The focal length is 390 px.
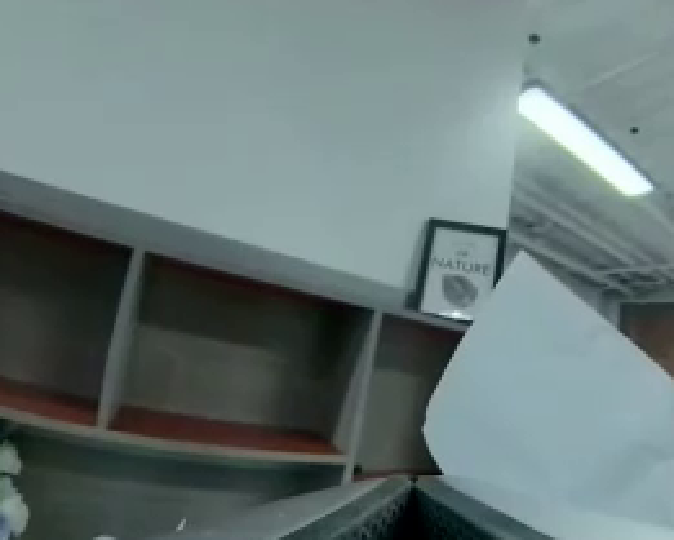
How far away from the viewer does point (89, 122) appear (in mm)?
530

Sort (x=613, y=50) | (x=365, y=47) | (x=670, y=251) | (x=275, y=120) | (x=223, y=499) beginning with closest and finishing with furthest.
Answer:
1. (x=223, y=499)
2. (x=275, y=120)
3. (x=365, y=47)
4. (x=613, y=50)
5. (x=670, y=251)

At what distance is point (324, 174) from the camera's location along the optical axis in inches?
26.16

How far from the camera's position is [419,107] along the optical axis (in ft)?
2.50

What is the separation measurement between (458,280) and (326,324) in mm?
250

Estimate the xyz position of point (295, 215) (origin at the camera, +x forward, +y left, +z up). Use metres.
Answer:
(0.639, 0.068, 0.089)

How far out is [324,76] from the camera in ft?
2.25

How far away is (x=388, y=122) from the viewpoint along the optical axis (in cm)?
72.7

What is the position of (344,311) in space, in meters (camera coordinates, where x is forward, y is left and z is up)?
(0.607, -0.011, -0.065)

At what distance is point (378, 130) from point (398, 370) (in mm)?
451

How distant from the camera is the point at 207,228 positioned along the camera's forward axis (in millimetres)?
584

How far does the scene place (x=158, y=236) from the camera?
0.55m

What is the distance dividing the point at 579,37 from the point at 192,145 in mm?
2026

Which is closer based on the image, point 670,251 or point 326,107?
point 326,107

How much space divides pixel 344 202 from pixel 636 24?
1907mm

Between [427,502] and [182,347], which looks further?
[182,347]

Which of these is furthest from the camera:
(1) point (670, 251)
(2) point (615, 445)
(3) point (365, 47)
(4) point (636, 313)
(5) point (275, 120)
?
(4) point (636, 313)

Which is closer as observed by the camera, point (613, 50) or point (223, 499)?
point (223, 499)

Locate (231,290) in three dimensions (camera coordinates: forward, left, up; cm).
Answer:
(58.8, 16.0, -3.0)

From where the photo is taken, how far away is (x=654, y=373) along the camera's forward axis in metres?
0.17

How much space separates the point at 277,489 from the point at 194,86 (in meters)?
0.65

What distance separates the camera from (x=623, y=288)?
4.60 metres

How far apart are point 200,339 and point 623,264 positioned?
16.465 ft
